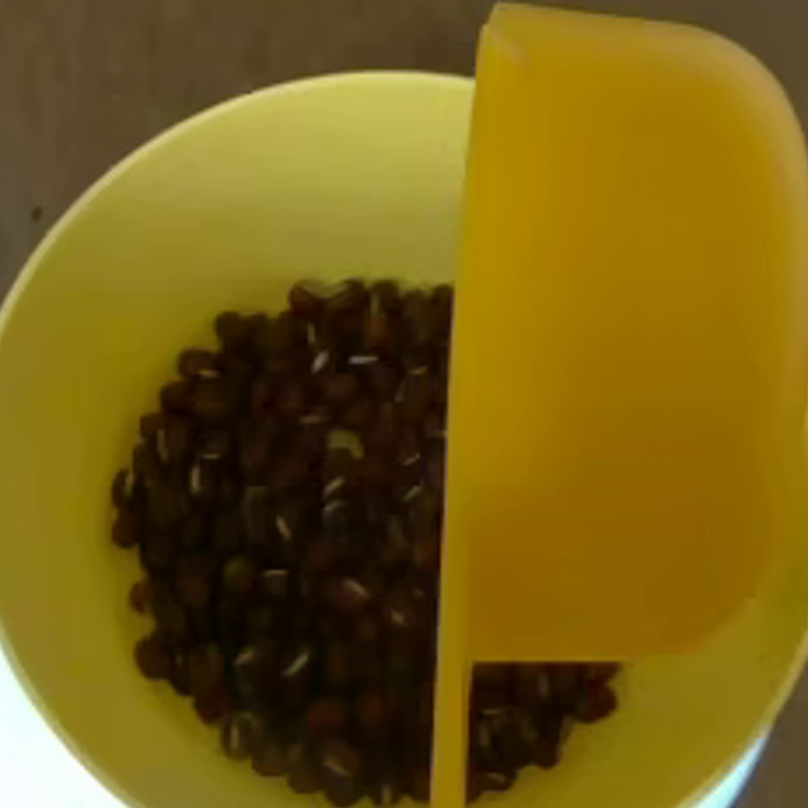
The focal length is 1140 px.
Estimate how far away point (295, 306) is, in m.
0.200
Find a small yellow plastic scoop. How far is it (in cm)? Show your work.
Pixel: (634, 306)
Edges: (452, 447), (794, 471)
Span in pixels = √((794 − 452)² + (471 − 447)²) = 343 px
Real span ≈ 3.2 cm
Depth = focal length × real span / span in pixels = 1140 × 3.2 / 343 = 10.6 cm
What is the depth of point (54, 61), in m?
0.262
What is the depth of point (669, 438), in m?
0.101
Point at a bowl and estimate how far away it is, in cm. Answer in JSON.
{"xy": [292, 187], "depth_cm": 18.2}
